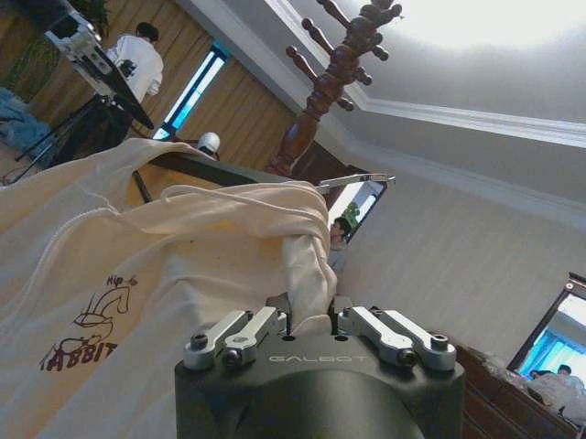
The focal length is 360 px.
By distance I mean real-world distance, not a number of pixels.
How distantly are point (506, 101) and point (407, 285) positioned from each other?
210.1cm

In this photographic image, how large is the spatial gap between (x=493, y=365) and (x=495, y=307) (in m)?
0.686

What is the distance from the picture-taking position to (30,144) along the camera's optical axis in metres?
3.299

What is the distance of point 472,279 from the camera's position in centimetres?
354.0

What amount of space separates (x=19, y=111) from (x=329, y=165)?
3768mm

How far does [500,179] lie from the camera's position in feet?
11.993

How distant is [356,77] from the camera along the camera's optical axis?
102.8 centimetres

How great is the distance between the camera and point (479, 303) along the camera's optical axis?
3.382m

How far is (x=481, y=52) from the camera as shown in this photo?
2.403 meters

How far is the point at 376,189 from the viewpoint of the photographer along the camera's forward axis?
4930 millimetres

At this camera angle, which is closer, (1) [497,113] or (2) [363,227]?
(1) [497,113]

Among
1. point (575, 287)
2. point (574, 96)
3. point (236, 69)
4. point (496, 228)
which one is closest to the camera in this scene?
point (574, 96)

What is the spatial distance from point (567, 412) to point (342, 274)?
8.666 ft

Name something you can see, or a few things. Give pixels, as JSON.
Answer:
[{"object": "dark red printed logo", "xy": [90, 324]}]

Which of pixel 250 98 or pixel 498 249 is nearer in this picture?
pixel 498 249

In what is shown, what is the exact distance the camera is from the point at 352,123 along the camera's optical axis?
4.948 metres

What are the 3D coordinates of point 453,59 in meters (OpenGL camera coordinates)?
(1.234, 1.212, -2.642)

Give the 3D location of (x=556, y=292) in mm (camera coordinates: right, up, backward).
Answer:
(2272, -594, -2998)
